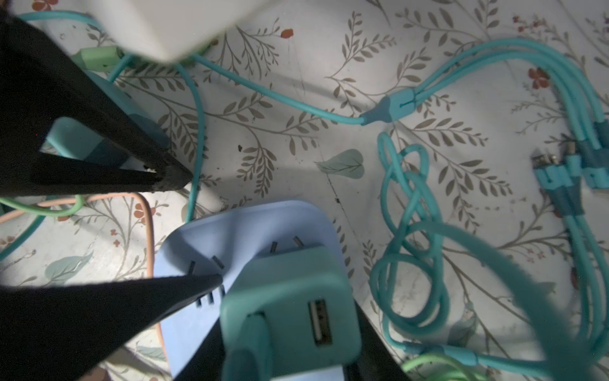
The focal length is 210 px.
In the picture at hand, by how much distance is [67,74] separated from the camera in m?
0.07

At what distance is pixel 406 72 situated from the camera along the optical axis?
14.2 centimetres

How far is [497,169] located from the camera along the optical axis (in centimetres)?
14.2

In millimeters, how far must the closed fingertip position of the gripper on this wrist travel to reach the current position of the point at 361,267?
64

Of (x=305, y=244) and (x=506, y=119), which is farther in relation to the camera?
(x=506, y=119)

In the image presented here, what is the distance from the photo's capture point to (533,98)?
0.469 ft

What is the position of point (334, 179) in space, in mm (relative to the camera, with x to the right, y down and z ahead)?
(26, -4, 140)

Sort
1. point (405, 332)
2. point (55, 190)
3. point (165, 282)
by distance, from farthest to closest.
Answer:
point (405, 332)
point (55, 190)
point (165, 282)

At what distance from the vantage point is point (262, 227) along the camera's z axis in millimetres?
108

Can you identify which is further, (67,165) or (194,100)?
(194,100)

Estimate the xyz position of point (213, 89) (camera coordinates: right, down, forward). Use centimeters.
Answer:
(-5.2, -5.8, 13.9)

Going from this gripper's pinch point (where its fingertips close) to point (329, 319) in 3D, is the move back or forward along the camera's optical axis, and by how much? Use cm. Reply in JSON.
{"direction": "back", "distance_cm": 3.2}

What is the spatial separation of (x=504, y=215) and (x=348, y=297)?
0.15 metres

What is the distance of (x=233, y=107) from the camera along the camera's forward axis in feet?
0.46

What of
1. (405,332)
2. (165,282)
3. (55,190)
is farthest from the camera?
(405,332)

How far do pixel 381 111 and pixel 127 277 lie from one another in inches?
7.33

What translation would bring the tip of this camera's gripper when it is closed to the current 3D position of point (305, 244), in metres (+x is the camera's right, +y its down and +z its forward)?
(0.007, -0.023, 0.012)

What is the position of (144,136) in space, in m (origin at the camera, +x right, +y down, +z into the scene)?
(-0.068, -0.021, 0.098)

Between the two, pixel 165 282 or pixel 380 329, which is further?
pixel 380 329

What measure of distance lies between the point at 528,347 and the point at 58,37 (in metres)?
0.36

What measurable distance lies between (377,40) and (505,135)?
0.341 ft

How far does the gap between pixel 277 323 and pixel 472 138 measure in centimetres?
16.2

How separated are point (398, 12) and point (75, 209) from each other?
24.1cm

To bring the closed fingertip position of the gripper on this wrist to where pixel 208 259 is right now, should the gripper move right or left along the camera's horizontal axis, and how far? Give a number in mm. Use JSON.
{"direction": "left", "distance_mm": 42}

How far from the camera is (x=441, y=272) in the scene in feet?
0.42

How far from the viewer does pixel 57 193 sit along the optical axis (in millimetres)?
95

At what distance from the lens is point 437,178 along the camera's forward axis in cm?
14.1
